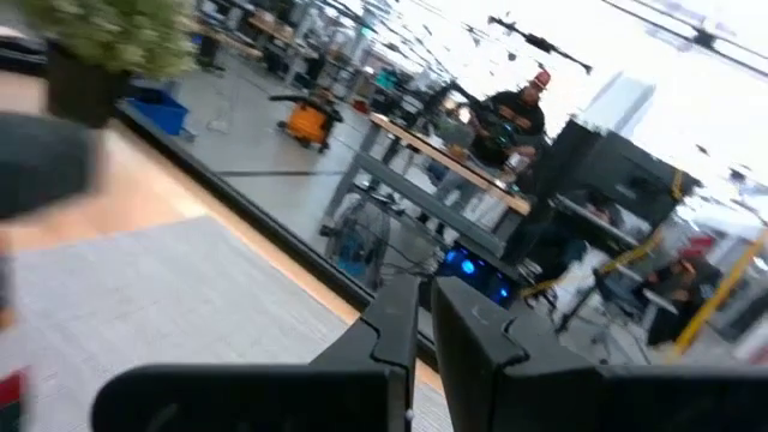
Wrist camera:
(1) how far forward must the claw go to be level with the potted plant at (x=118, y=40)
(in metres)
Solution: Approximately 0.335m.
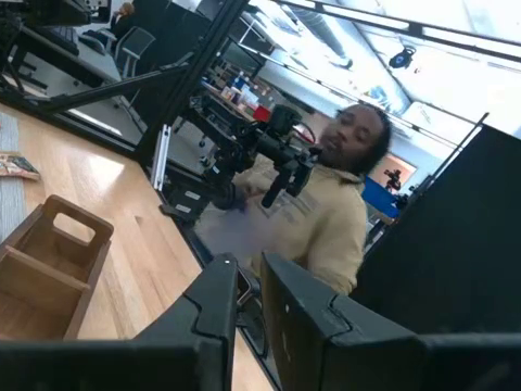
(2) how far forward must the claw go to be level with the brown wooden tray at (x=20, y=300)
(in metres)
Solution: Approximately 0.145m.
